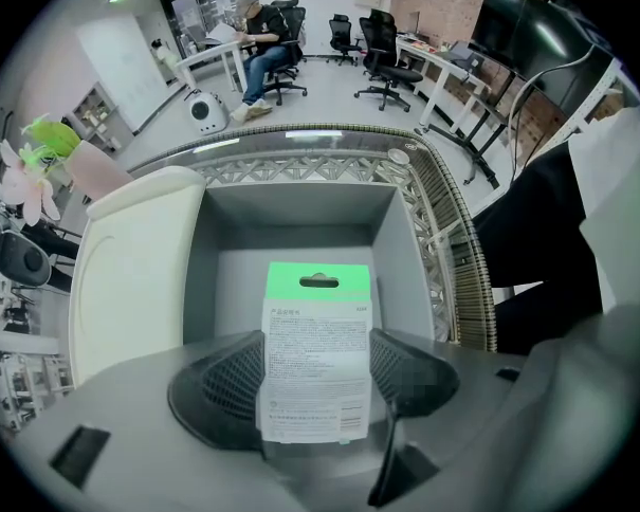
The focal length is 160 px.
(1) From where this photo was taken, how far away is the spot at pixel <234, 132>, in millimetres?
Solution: Approximately 205 mm.
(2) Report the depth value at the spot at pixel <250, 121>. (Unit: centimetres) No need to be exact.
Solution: Approximately 125 cm.
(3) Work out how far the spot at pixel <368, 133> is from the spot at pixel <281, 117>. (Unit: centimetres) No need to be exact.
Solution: Approximately 164 cm.
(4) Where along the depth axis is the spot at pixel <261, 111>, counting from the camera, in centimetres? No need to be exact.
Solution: Approximately 120 cm.
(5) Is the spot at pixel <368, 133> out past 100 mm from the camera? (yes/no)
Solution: Yes.
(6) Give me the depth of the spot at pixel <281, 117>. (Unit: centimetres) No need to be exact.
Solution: Approximately 126 cm.
